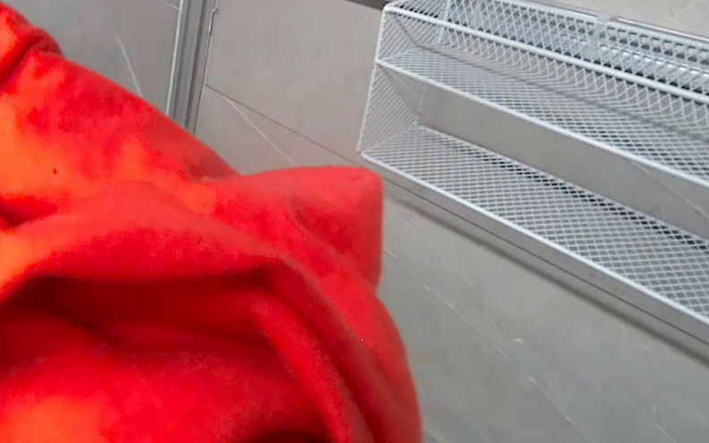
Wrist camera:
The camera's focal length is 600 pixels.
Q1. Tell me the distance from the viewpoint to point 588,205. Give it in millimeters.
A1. 589 millimeters

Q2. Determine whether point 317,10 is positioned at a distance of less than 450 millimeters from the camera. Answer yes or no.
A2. no

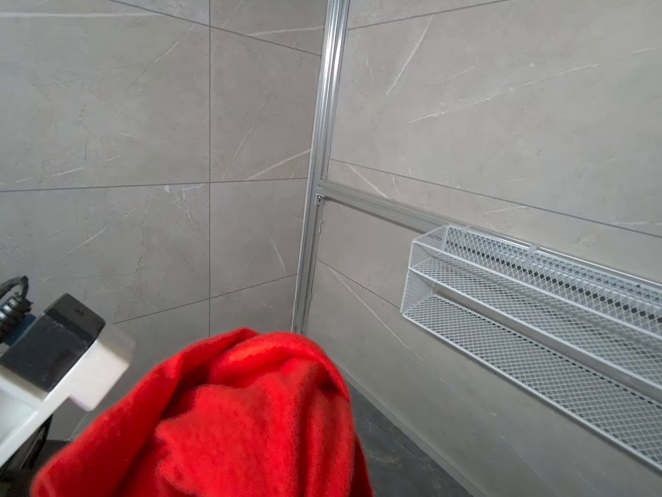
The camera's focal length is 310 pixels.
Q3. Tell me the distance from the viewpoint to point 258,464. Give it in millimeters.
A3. 62 millimeters

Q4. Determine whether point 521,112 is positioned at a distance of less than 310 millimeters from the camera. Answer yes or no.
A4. no

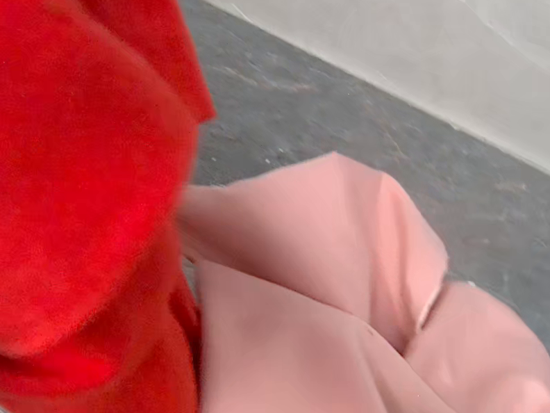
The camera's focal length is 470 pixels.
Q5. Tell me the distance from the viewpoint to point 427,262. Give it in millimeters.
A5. 267 millimeters

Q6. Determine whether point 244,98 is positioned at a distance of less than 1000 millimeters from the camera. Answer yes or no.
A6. yes

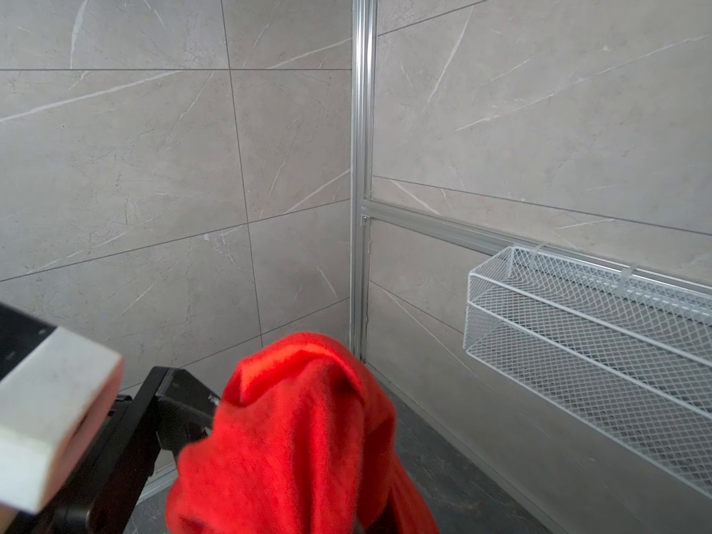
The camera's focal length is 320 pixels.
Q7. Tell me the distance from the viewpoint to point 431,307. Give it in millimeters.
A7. 707 millimeters

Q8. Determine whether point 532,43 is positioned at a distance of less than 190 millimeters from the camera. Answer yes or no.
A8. no

